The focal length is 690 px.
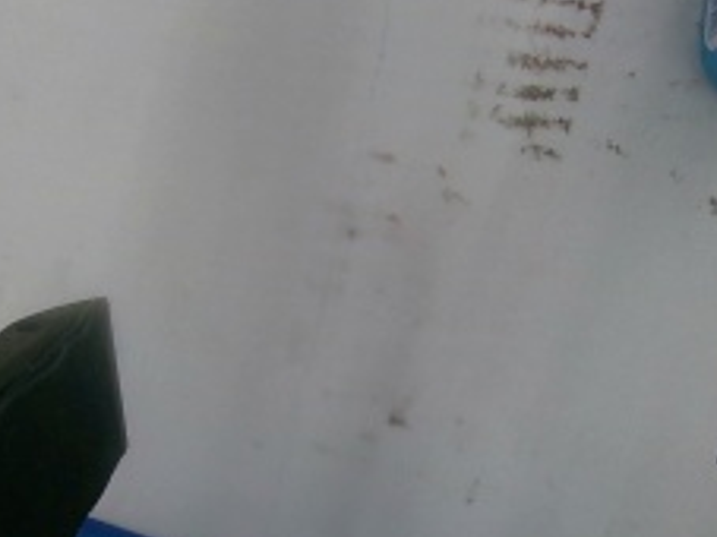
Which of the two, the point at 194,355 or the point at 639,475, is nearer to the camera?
the point at 639,475

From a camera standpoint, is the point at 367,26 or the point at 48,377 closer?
the point at 48,377

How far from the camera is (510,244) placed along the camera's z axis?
263 millimetres

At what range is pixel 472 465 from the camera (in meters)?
0.266

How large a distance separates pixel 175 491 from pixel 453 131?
0.609 ft

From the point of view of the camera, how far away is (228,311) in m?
0.279

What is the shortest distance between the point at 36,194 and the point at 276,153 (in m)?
0.106

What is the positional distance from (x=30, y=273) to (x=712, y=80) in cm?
28.0

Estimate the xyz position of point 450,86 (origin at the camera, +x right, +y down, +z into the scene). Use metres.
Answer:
(0.035, -0.069, 0.267)

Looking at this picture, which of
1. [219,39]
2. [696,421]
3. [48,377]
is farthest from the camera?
[219,39]

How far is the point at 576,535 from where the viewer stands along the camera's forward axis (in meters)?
0.260

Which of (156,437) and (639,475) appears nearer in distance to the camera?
(639,475)

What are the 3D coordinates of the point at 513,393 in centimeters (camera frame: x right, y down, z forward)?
(6.0, 4.8, 26.3)

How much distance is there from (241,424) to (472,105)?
0.156m

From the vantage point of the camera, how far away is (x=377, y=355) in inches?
10.66

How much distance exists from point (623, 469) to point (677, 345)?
0.167 feet

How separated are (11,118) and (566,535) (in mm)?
285

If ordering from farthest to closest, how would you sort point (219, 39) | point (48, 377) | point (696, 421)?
point (219, 39) > point (696, 421) > point (48, 377)

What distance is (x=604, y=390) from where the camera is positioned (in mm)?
259

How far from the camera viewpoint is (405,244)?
26.9 cm

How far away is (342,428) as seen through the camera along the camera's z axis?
0.273 m

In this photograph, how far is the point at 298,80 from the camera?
27.5 centimetres

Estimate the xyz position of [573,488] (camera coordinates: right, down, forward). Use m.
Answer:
(0.083, 0.085, 0.260)
